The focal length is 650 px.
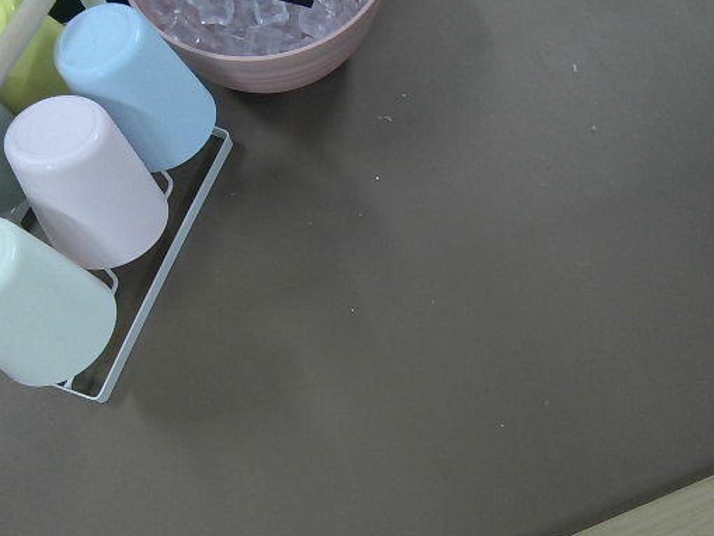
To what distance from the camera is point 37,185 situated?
0.359 m

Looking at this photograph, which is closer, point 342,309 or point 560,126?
point 342,309

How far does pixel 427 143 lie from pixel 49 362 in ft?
1.053

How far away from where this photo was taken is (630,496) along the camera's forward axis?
430 mm

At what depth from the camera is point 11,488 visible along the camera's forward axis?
44.4 cm

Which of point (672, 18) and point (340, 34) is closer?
point (340, 34)

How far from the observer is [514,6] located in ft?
1.900

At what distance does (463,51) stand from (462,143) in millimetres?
91

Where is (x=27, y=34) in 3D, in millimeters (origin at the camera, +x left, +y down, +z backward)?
(187, -133, -378)

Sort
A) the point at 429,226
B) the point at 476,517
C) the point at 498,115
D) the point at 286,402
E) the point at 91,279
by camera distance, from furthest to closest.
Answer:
1. the point at 498,115
2. the point at 429,226
3. the point at 286,402
4. the point at 476,517
5. the point at 91,279

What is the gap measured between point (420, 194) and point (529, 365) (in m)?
0.157

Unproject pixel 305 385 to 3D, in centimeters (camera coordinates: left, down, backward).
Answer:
(3.7, 8.4, -46.4)

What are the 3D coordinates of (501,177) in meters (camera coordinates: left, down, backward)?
(-0.115, -0.072, -0.519)

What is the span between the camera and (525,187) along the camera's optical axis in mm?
515

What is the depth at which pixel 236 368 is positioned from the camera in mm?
470

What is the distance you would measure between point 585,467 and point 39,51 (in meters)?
0.445

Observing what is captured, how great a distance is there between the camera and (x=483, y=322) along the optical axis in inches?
18.77

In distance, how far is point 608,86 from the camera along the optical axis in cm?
54.6

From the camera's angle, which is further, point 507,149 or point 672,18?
point 672,18

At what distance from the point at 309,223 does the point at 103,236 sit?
0.542 feet

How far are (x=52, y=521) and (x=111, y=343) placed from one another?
4.92 inches

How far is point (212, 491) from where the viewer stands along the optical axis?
43.9 centimetres

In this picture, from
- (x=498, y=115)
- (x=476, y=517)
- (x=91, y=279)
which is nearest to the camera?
(x=91, y=279)
